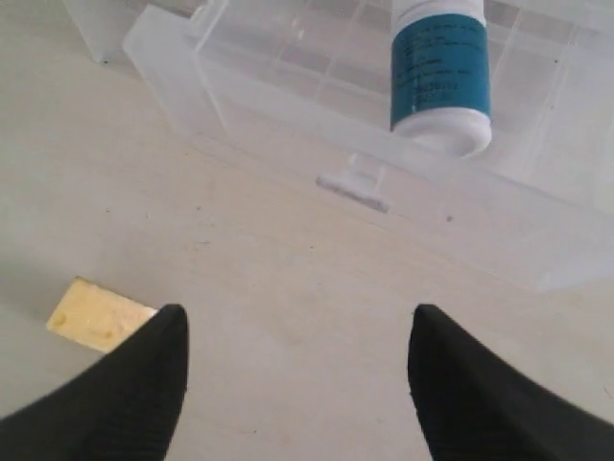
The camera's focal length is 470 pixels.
**Question:** Let me know the depth of the spot at pixel (374, 252).
(A) 4.8 inches (B) 6.7 inches (C) 13.4 inches (D) 9.5 inches
**Answer:** (C) 13.4 inches

**Question:** Would you say the spot at pixel (327, 374) is behind the spot at pixel (475, 351), depth-wise, from the camera's view?
(A) Yes (B) No
**Answer:** (A) Yes

**Question:** Is distance camera to the sponge seen at (97, 315) smaller than 6 inches?
(A) Yes (B) No
**Answer:** (B) No

